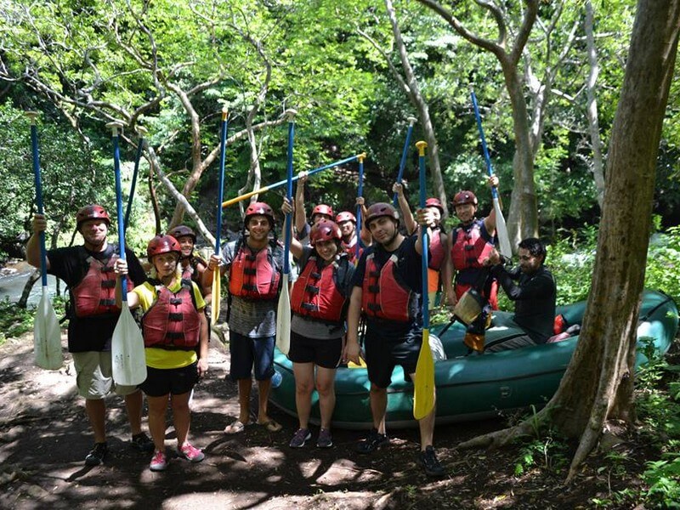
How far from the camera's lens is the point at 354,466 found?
11.9 ft

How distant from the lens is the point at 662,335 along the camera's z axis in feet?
14.4

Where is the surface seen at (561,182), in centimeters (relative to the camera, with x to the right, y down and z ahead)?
(687, -226, 1652)

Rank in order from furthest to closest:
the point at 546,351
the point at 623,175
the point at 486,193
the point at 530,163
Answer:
1. the point at 486,193
2. the point at 530,163
3. the point at 546,351
4. the point at 623,175

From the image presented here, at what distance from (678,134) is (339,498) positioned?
7440mm

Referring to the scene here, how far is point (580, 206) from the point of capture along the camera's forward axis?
1628cm

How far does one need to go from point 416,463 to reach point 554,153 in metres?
13.1

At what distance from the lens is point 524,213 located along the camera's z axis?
25.7ft

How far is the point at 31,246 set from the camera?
3.36 meters

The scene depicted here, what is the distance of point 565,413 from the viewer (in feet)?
10.5

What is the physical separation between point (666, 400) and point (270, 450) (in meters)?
2.72

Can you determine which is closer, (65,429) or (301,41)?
(65,429)

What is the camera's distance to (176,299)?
11.2 feet

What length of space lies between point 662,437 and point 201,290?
11.0ft

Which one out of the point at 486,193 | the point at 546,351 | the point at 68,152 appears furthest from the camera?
the point at 486,193

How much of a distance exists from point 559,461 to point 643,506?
59 centimetres

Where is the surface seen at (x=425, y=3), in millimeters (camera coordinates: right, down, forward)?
(918, -2700, 5719)

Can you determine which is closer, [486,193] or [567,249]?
[567,249]

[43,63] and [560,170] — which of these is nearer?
[43,63]

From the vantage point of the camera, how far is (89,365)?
3541 mm

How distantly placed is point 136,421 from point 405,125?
15.5 metres

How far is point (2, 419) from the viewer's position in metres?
4.59

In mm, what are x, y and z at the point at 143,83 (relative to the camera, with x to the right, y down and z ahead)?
(-3907, -3401, 10562)
